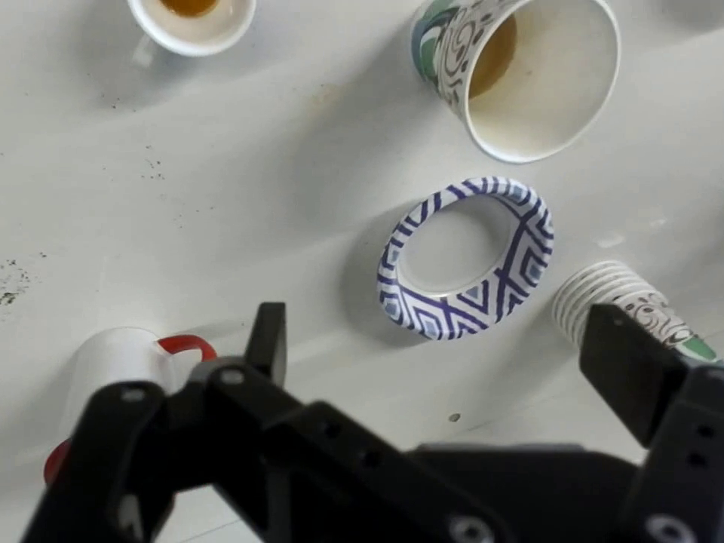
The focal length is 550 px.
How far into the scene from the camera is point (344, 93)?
377mm

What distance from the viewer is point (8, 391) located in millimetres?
422

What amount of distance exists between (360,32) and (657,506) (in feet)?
1.116

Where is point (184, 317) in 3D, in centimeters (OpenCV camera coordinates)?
(-14.2, 3.7, 43.5)

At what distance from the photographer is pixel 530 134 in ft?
1.082

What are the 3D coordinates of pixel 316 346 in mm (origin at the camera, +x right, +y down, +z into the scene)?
(-41, 68, 496)

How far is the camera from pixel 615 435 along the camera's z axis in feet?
1.967

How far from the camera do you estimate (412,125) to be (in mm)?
406

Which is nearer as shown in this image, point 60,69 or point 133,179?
point 60,69

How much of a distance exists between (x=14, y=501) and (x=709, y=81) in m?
0.704

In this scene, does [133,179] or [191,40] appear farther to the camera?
[133,179]

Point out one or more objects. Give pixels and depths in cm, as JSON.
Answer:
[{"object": "blue-patterned bowl", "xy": [524, 264], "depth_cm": 48.1}]

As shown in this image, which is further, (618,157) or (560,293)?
(560,293)

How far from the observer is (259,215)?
406 mm

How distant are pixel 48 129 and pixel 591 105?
31.9cm

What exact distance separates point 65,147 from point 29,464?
0.990ft

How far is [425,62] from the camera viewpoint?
0.338m

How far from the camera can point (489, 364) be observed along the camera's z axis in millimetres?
581
